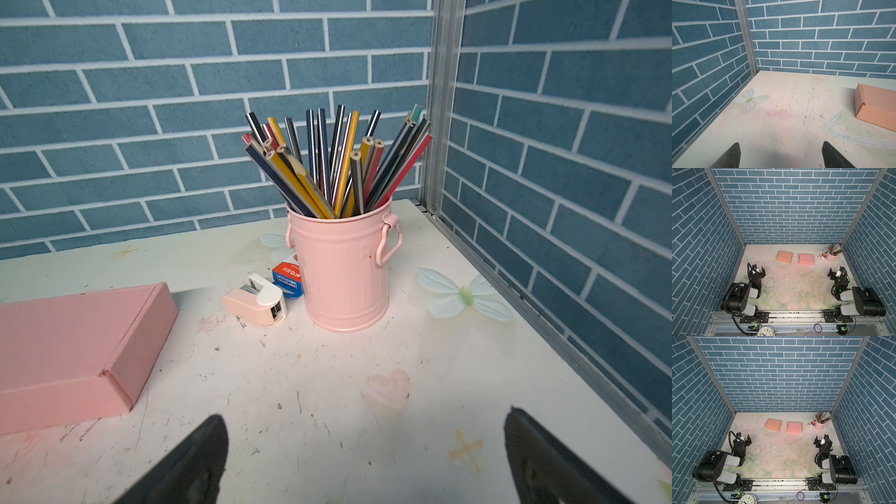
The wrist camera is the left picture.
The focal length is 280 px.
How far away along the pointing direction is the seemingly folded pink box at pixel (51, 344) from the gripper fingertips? 0.119 m
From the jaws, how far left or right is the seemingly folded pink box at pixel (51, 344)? Left 0.249 m
